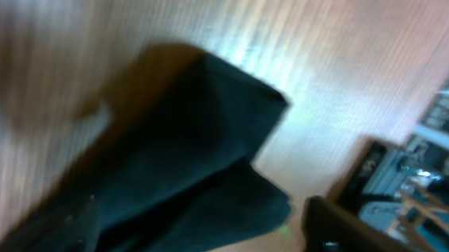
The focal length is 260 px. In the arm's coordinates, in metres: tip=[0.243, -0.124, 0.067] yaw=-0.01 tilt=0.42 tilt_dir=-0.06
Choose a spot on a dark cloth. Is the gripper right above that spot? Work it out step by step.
Dark cloth: pixel (184, 201)
Where the gripper would land: (159, 137)
Offset right in the image ≈ 0.012 m
Offset up in the image ≈ -0.050 m
Image right, in the arm's axes = (cos(yaw), sin(yaw)) = (cos(-0.01), sin(-0.01)) = (1.000, -0.010)
Image up, in the arm's axes = (-sin(yaw), cos(yaw)) = (0.010, 1.000)
Move = offset right × image right + offset up × image up = 0.012 × (1.000, -0.010) + (-0.050) × (0.010, 1.000) = (0.011, -0.050) m
Goal = tip + move = (0.243, -0.124) + (0.011, -0.050) = (0.254, -0.174) m
Length of the move = √(0.011² + (-0.050)²) = 0.051 m
Lined up (within 0.02 m)? 0.051 ≥ 0.02, so no
